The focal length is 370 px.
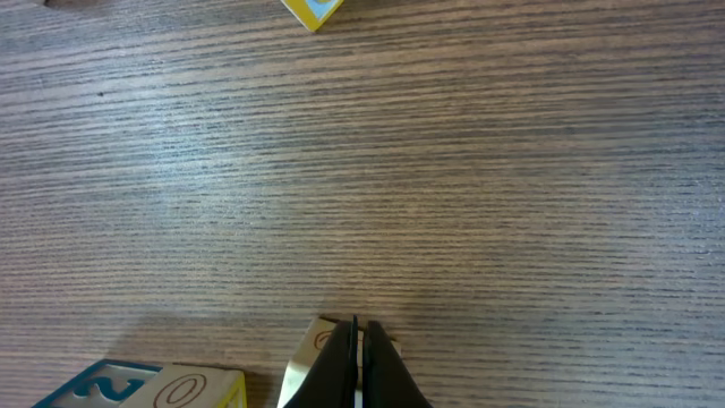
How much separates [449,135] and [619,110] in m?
0.047

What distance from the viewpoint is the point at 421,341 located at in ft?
0.398

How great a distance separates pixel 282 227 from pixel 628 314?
0.364ft

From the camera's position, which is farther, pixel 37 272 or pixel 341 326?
pixel 37 272

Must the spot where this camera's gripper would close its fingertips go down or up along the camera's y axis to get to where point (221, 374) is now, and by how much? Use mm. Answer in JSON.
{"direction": "down", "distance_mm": 26}

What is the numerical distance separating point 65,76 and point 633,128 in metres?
0.183

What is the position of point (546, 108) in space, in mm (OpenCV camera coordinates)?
(54, -27, 106)

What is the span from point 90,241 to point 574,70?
0.172 m

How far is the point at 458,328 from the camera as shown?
119 mm

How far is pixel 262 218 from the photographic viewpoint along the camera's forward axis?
0.123m

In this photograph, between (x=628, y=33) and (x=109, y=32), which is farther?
(x=109, y=32)

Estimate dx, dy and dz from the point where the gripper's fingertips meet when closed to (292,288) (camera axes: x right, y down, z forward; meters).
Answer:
(-0.022, -0.006, 0.030)

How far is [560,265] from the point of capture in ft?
0.365

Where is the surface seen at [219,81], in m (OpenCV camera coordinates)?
(-0.045, -0.039, 0.119)

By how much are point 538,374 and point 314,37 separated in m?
0.128

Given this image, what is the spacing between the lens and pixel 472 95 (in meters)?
0.108

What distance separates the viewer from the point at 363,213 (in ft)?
0.387

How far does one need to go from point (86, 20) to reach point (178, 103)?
0.138 ft

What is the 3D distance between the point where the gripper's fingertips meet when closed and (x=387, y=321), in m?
0.029

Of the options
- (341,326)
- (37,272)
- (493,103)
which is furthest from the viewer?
(37,272)

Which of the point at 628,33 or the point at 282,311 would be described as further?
the point at 282,311

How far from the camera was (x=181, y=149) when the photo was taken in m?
0.124

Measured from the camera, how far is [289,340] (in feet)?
0.421

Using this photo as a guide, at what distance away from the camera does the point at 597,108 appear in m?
0.104

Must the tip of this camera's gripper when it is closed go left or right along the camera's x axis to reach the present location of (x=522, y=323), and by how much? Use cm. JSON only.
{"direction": "right", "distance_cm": 5.2}

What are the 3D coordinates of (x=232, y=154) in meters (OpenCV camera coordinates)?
(-0.042, -0.016, 0.122)

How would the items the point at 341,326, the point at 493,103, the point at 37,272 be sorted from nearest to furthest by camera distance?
the point at 341,326 → the point at 493,103 → the point at 37,272
